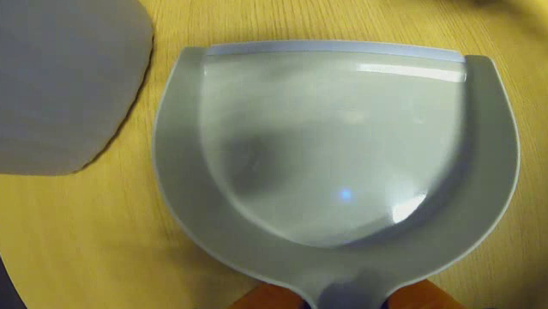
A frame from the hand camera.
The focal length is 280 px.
how far is the grey dustpan at (335, 141) from the surface at (369, 108) in real life -> 0.029 m
Which one's further back, the surface at (287, 164) or the surface at (476, 208)? -> the surface at (287, 164)
Report the depth value at the grey dustpan at (335, 141). -> 0.150 m
Please tell me the depth of the surface at (231, 233) as seen from the camera. -> 0.134 m
Note to self: check how much farther the surface at (335, 22) is from the camera than the surface at (472, 174). -> 0.055 m
depth of the surface at (544, 107) -> 0.138 m
